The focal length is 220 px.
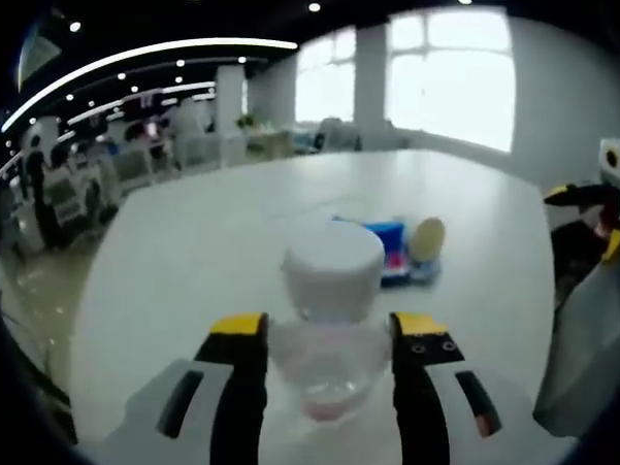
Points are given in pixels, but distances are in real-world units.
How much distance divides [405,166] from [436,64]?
6.681ft

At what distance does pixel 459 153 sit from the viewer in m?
1.959

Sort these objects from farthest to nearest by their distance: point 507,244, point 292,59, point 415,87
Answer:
point 292,59 > point 415,87 > point 507,244

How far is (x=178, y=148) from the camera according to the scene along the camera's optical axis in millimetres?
1683

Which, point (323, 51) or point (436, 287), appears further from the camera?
point (323, 51)

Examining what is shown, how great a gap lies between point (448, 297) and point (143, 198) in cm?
91.4

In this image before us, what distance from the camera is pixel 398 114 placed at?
8.028ft

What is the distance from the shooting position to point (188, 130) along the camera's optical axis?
1.916 m

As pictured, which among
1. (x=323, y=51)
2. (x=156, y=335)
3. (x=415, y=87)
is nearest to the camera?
(x=156, y=335)

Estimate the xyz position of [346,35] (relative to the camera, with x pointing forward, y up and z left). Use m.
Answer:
(2.540, 3.306, -0.534)

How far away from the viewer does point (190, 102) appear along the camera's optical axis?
1.884 meters

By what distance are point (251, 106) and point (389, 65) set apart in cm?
449.8

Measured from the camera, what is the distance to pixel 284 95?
4367 millimetres

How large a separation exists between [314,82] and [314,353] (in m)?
4.544

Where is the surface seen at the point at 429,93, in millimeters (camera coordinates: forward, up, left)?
(1962, 1679, -1418)

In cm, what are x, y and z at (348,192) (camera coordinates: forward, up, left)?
(64.2, 12.0, -11.4)

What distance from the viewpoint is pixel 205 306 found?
0.842 feet

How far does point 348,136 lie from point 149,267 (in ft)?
8.211

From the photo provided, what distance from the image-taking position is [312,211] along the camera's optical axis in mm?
518

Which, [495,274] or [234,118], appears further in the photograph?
[234,118]

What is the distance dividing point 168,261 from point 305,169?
67.5 cm

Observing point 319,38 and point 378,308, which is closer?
point 378,308

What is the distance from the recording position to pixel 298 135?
296.0cm
